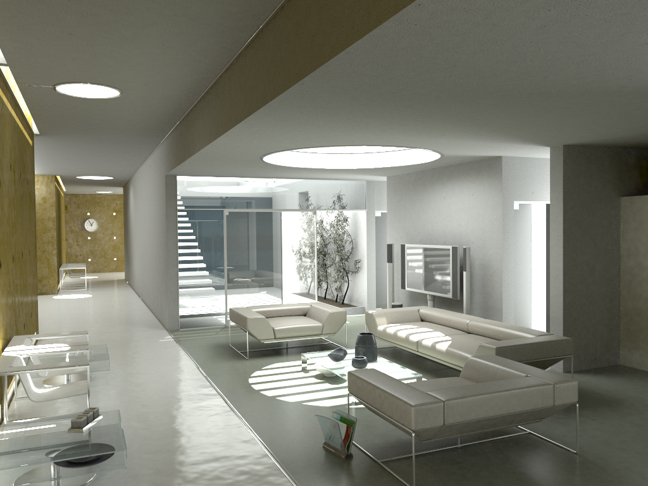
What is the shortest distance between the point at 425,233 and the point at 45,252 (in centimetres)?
1116

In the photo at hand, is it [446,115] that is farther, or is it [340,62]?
[446,115]

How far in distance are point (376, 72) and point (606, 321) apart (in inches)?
202

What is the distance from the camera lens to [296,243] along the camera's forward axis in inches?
418

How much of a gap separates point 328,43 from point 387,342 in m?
4.96

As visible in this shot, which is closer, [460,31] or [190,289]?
[460,31]

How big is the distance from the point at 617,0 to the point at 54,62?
468 centimetres

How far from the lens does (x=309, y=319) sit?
8.16 meters

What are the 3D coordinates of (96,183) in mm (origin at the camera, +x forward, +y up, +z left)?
(18504, 1951, 7501)

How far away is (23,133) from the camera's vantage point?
7543mm

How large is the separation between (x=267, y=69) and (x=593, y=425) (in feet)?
13.4

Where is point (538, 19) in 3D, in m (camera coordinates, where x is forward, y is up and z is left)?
(2.59, 1.03, -0.99)

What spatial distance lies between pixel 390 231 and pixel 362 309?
1.91m

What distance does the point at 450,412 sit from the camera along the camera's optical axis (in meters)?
3.81

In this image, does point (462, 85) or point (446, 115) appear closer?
point (462, 85)

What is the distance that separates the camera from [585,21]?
2.61m

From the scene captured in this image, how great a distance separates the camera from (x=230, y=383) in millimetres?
6358

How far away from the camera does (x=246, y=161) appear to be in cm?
791

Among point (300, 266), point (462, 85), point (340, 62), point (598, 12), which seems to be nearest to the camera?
point (598, 12)

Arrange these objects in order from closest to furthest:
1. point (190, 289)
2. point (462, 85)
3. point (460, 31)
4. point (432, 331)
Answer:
point (460, 31) < point (462, 85) < point (432, 331) < point (190, 289)

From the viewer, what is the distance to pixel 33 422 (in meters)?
4.26

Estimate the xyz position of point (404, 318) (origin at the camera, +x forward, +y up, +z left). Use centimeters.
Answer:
(790, -107, -113)

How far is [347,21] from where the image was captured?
116 inches
